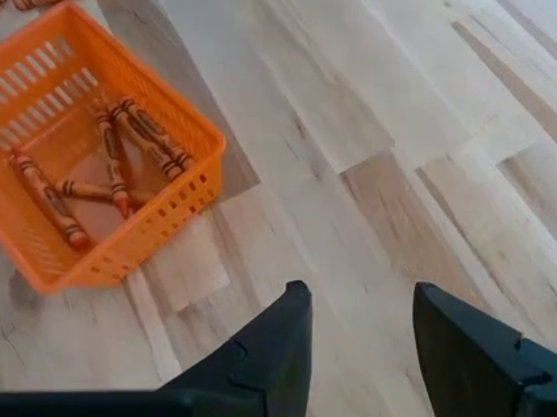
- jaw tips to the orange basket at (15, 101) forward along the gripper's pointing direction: 18.1 cm
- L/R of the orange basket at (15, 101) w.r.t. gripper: Left
